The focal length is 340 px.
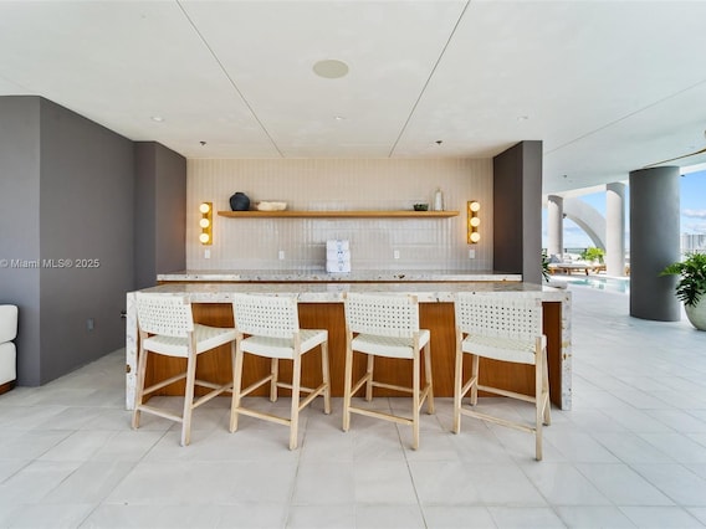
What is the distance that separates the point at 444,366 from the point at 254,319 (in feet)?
5.07

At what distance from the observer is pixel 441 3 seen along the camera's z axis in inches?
70.9

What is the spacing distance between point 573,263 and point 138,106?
52.9 feet

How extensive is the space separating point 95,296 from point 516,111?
453 cm

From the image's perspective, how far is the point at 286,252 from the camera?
479 cm

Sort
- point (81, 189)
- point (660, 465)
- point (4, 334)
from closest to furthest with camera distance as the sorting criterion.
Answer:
point (660, 465) → point (4, 334) → point (81, 189)

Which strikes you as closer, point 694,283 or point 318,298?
point 318,298

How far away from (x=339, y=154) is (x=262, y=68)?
88.5 inches

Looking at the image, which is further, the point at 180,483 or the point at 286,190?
the point at 286,190

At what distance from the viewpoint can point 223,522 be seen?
1.45 meters

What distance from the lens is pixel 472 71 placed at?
249 centimetres

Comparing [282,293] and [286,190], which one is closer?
[282,293]

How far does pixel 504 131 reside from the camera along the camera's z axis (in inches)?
148

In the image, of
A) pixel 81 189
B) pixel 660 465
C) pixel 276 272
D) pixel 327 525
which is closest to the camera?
pixel 327 525

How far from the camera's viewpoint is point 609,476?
1.83 metres

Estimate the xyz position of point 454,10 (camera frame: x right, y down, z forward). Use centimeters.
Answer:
(53, -135, 185)

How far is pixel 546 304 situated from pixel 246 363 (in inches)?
93.4

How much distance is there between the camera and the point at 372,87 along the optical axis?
271 cm

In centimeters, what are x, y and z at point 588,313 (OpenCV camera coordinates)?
(417, 88, 631)

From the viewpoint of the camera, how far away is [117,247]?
3764 millimetres

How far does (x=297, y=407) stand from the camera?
6.68 feet

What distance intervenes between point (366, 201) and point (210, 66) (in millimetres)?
2792

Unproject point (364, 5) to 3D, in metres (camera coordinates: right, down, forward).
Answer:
(0.06, -1.36, 1.80)
